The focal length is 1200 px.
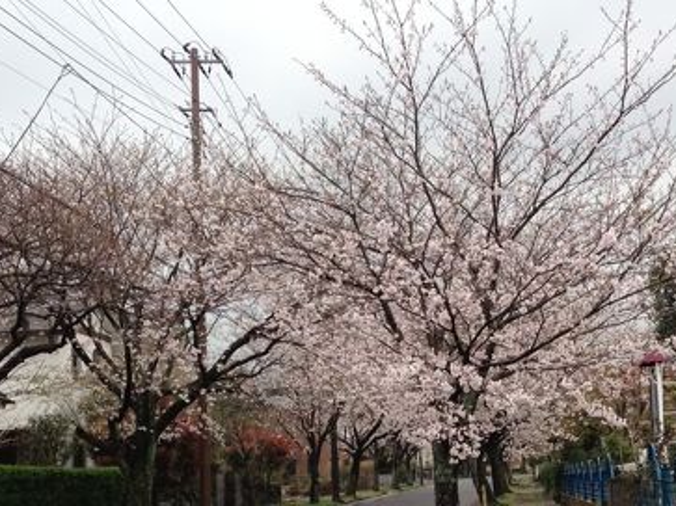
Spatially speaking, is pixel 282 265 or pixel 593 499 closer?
pixel 282 265

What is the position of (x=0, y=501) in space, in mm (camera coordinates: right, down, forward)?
(-6638, 4908, 24061)

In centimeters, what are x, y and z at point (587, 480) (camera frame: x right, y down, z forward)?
(605, 554, 2871)

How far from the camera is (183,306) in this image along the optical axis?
19335mm

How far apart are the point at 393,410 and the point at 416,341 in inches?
50.9

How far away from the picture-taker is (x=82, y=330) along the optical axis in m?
20.9

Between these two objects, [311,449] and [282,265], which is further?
[311,449]

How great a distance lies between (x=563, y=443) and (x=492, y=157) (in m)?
25.7

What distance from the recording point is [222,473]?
3793 centimetres

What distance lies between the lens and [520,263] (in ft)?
42.7

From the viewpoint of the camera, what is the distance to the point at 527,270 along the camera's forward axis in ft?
42.4

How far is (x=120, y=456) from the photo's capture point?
21.5 meters

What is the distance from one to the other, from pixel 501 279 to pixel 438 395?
1456 millimetres

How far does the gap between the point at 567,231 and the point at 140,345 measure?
334 inches

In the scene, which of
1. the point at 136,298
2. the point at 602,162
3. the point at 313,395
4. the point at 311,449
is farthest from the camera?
the point at 311,449

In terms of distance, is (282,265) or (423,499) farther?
(423,499)

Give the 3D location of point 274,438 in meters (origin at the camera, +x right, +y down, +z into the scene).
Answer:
(-2.31, 6.80, 44.08)

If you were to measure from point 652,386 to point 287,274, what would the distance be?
10.0m

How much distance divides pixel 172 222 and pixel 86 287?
3229mm

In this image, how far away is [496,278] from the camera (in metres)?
13.1

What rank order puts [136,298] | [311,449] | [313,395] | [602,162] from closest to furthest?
[602,162] < [136,298] < [313,395] < [311,449]

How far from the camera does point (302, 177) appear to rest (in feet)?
47.8

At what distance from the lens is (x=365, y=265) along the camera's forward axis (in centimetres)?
1348
